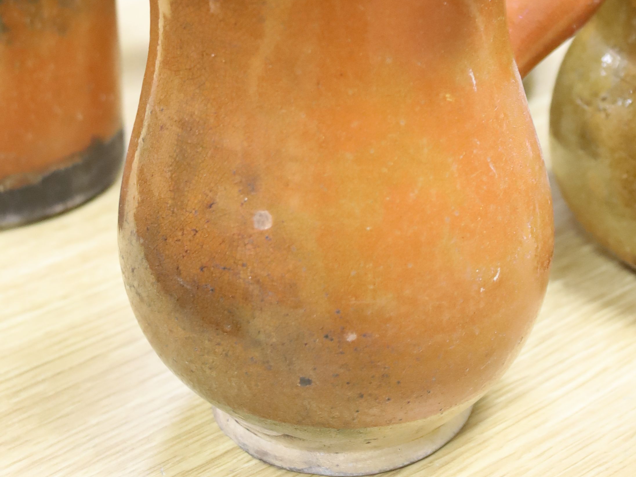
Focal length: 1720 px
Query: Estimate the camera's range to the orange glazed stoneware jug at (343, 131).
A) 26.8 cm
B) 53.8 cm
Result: B
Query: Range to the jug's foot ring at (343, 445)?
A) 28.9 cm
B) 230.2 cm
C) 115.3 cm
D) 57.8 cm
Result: D
